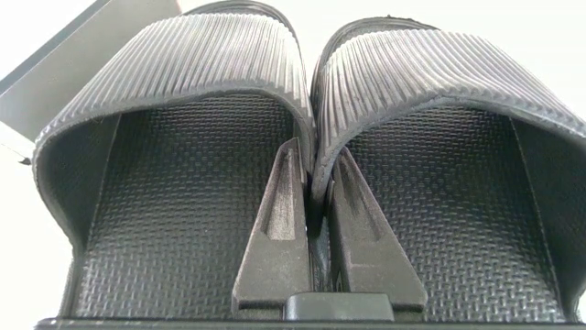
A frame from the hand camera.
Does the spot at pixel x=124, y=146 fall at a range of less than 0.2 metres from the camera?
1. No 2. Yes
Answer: 2
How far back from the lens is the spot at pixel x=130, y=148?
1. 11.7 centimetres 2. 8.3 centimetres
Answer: 1
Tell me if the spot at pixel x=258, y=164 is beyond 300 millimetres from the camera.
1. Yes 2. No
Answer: 2
